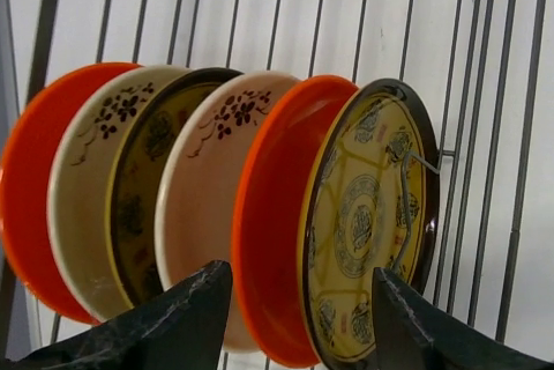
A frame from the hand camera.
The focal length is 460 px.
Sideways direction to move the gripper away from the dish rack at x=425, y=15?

left

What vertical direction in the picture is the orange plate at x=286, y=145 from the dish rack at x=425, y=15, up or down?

down

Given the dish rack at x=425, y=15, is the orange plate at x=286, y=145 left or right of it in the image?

left

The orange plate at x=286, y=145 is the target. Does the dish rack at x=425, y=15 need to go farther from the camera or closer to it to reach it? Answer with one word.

closer

